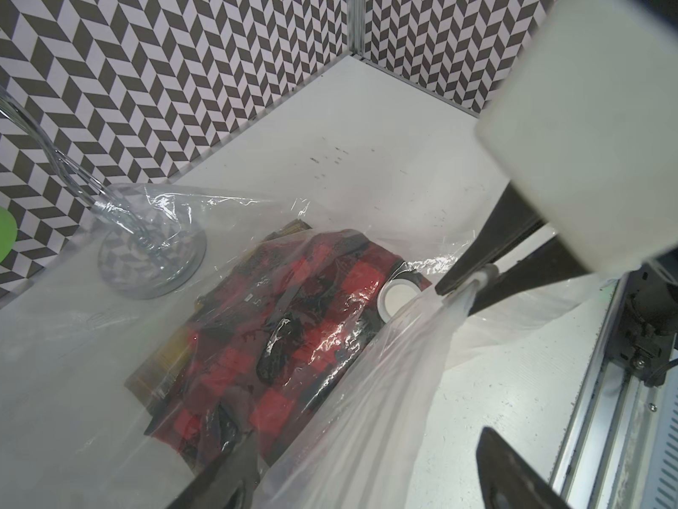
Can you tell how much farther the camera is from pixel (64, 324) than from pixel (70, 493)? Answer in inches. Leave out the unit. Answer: 3.5
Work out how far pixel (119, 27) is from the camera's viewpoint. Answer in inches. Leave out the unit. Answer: 15.0
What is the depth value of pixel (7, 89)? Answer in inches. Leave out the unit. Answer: 13.2
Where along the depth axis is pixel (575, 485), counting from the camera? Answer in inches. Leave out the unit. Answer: 12.0
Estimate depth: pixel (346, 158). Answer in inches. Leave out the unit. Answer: 21.6
